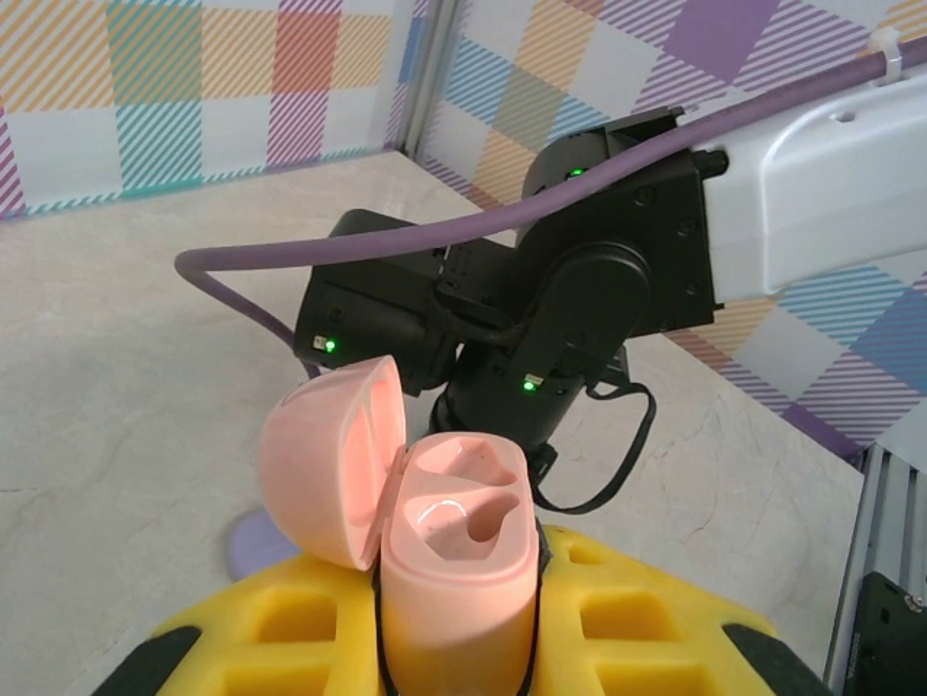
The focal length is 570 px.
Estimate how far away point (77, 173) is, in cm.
53.5
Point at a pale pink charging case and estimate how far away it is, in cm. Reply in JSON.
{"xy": [452, 528], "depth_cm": 7.8}
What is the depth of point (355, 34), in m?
0.692
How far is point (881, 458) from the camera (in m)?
0.625
